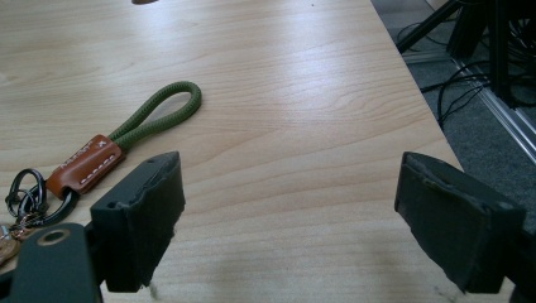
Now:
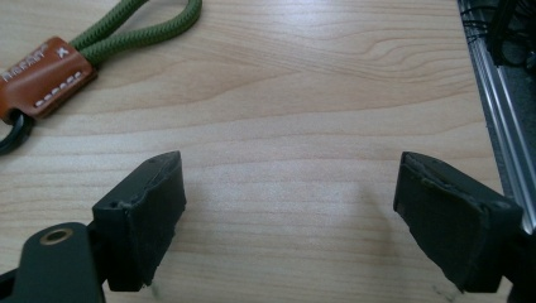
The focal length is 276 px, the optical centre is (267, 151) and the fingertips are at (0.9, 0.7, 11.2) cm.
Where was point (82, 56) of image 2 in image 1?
[115, 144]
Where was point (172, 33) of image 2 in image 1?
[180, 119]
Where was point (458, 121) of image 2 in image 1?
[419, 142]
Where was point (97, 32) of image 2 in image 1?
[126, 126]
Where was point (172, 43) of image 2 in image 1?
[181, 126]
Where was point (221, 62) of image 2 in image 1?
[217, 133]
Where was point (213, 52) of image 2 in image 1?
[211, 127]
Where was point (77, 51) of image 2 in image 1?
[112, 141]
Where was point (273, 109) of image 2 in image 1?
[260, 159]
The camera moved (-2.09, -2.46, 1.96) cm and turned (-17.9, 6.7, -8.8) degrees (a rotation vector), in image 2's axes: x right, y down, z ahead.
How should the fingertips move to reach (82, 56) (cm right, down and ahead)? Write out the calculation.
Match in image 1: (115, 144)
Lens distortion: small
Without the rotation = (115, 144) rotated by (17.9, -6.7, 8.8) degrees = (66, 19)
Parallax in y = 19 - 56 = -37 px
Pixels from centre = 19 - 151 = -132 px
Depth = (focal length * move down - pixels from centre * move ahead) / parallax = (276 * (-2.46) - (-132) * 1.96) / (-37) = (-678.96 - (-258.72)) / (-37) = -420.24 / (-37) = 11.4 cm
Right of the camera = (x - centre x) * depth / focal length = (82 - 267) * 11.4 / 276 = -7.6 cm
Down from the camera = (y - centre y) * depth / focal length = (56 - 151) * 11.4 / 276 = -3.9 cm
From the fingertips = (right, down, depth) - fingertips = (-7.6, -3.9, 11.4) - (0.9, 0.7, 11.2) = (-8.5, -4.6, 0.2) cm
If I closed now, would that point be between the fingertips? no
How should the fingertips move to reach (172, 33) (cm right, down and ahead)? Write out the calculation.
Match in image 1: (180, 119)
Lens distortion: small
Without the rotation = (180, 119) rotated by (17.9, -6.7, 8.8) degrees = (146, 3)
Parallax in y = 3 - 33 = -30 px
Pixels from centre = 3 - 151 = -148 px
Depth = (focal length * move down - pixels from centre * move ahead) / parallax = (276 * (-2.46) - (-148) * 1.96) / (-30) = (-678.96 - (-290.08)) / (-30) = -388.88 / (-30) = 13.0 cm
Right of the camera = (x - centre x) * depth / focal length = (172 - 267) * 13.0 / 276 = -4.5 cm
Down from the camera = (y - centre y) * depth / focal length = (33 - 151) * 13.0 / 276 = -5.6 cm
From the fingertips = (right, down, depth) - fingertips = (-4.5, -5.6, 13.0) - (0.9, 0.7, 11.2) = (-5.4, -6.3, 1.8) cm
If I closed now, would that point be between the fingertips? no
